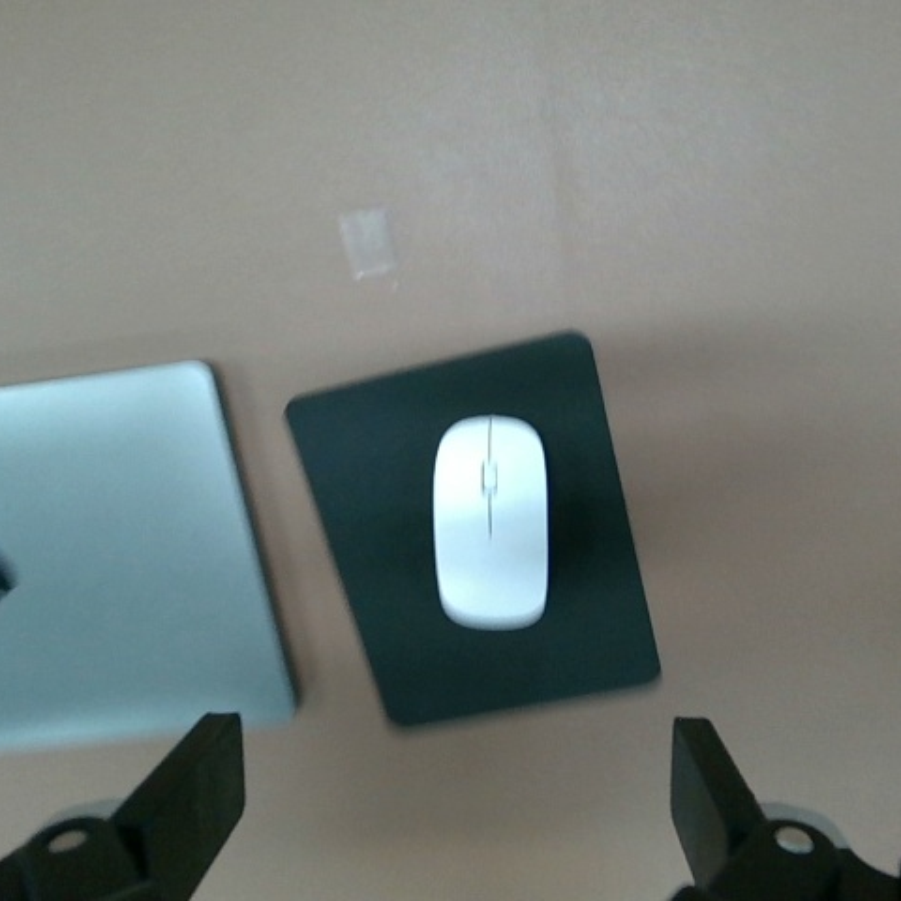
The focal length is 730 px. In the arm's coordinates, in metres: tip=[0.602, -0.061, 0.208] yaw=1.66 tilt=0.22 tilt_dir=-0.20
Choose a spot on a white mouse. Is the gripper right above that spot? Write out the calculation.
White mouse: at (488, 470)
Going straight down, the gripper lands at: (510, 457)
Gap right in the image ≈ -0.012 m
Gap up in the image ≈ -0.007 m
Image right, in the arm's axes = (cos(yaw), sin(yaw)) = (cos(1.66), sin(1.66)) = (-0.089, 0.996)
Image up, in the arm's axes = (-sin(yaw), cos(yaw)) = (-0.996, -0.089)
Move = gap right · image right + gap up · image up = -0.012 · (-0.089, 0.996) + (-0.007) · (-0.996, -0.089) = (0.008, -0.011) m
Goal = tip + move = (0.602, -0.061) + (0.008, -0.011) = (0.610, -0.072) m
Distance to move = √(0.008² + (-0.011)²) = 0.014 m
Lined up (within 0.02 m)? 0.014 < 0.02, so yes
